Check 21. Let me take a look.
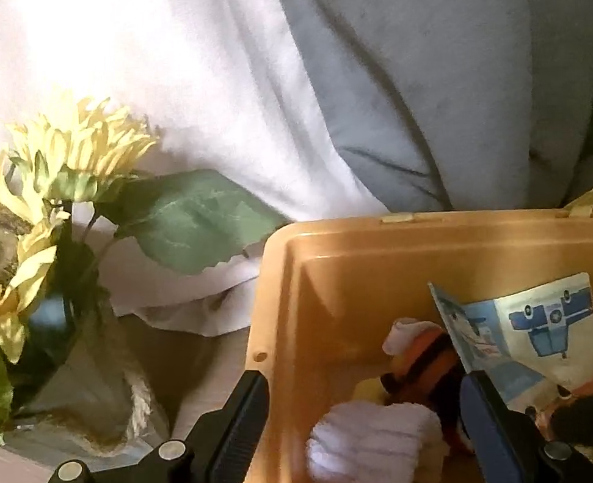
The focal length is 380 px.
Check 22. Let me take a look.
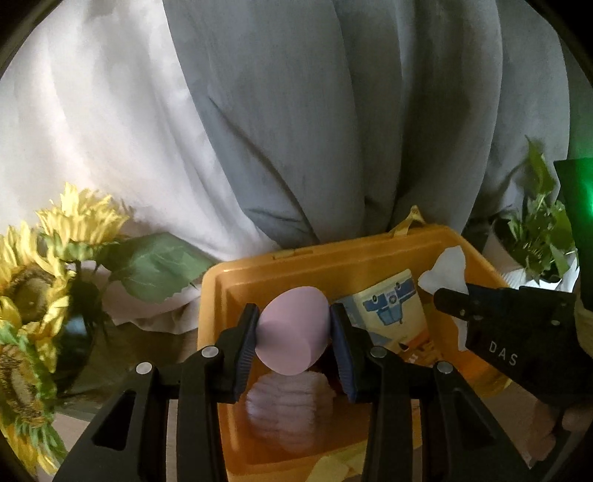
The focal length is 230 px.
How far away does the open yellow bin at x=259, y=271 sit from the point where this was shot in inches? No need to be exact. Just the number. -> 8
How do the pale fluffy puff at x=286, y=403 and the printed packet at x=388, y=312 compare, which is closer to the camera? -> pale fluffy puff
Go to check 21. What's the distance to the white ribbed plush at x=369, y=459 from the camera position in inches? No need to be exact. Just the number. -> 6
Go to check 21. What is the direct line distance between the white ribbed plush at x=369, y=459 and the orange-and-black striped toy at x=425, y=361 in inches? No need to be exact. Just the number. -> 3
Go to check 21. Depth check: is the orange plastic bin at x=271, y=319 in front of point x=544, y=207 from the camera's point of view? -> yes
